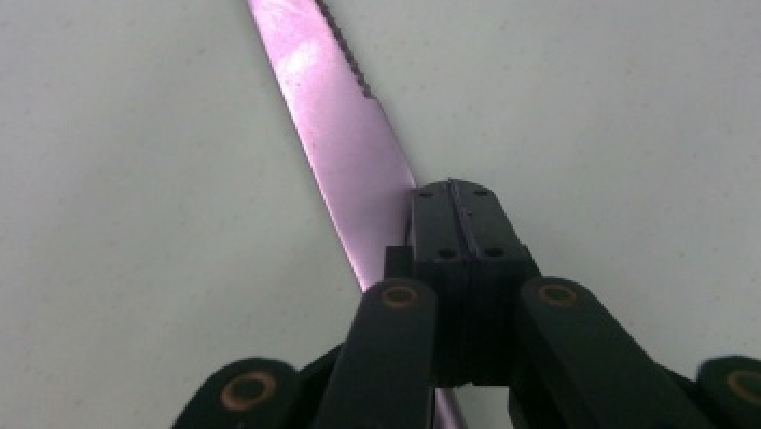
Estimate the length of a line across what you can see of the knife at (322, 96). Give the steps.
Real size: about 2.0 cm
Opposite edges: (289, 110), (365, 80)
Size in pixels = sqrt((365 - 289)^2 + (110 - 80)^2) = 82 px
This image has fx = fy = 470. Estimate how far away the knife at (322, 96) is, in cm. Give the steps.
Distance = focal length * real size / size in pixels = 470 * 2.0 / 82 = 11.5 cm
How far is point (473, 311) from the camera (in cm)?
7.7
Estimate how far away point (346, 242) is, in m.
0.103
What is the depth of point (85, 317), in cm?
10.8
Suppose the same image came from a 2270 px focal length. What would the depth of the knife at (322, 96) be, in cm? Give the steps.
Distance = focal length * real size / size in pixels = 2270 * 2.0 / 82 = 55.4 cm
